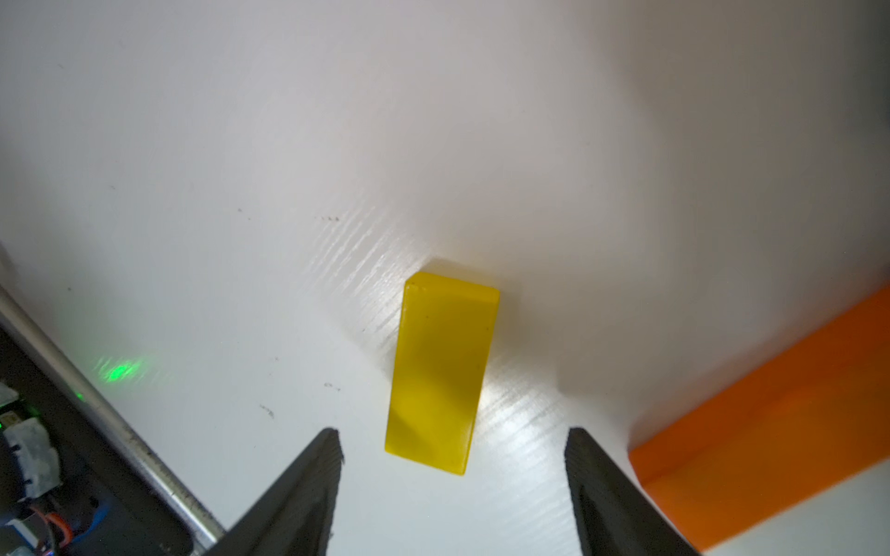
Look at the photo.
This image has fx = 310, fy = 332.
left or right of the gripper, the long orange block seen at x=769, y=433? Answer in a sentence. Measured against the claw, the long orange block seen at x=769, y=433 lies right.
what's the side-to-side gap from the fingers to the yellow rectangular block seen at x=440, y=374
(Unit: meters) Answer in a sentence. The left-right offset of the yellow rectangular block seen at x=440, y=374 with respect to the end effector is 0.002 m to the left.
Distance from the jaw tips to the yellow rectangular block seen at x=440, y=374 along the approach axis in meters? Answer in a sentence. Along the tool axis, the yellow rectangular block seen at x=440, y=374 sits beyond the tool tip by 0.012 m.
